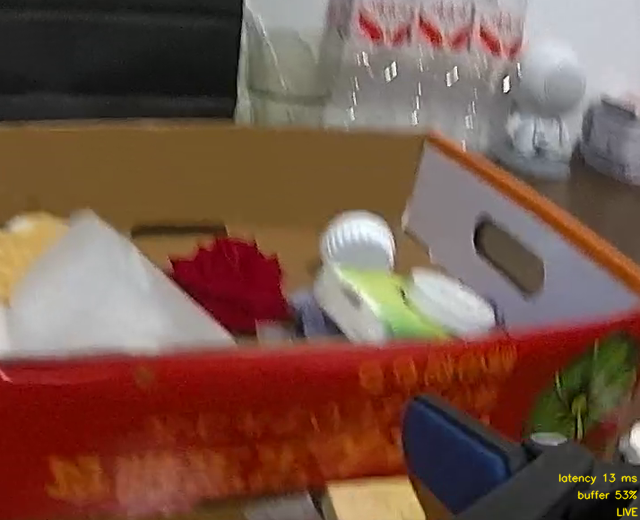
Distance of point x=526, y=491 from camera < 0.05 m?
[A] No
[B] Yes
[A]
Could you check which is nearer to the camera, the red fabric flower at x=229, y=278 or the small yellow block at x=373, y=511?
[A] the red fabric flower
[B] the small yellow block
[B]
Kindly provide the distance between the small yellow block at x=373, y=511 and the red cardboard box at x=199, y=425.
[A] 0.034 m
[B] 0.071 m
[B]
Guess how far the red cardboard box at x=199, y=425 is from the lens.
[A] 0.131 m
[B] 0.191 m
[B]
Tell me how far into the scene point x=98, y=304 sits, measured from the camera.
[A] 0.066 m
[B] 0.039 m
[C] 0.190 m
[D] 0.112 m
[C]
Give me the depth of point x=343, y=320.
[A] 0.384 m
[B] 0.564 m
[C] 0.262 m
[C]
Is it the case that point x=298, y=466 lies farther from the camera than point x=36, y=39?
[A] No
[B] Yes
[A]
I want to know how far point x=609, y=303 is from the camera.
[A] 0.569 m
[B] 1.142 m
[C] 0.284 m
[C]
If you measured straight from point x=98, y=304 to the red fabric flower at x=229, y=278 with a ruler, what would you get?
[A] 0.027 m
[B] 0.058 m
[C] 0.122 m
[C]
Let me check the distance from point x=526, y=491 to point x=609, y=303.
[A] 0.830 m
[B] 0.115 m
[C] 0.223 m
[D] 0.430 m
[C]
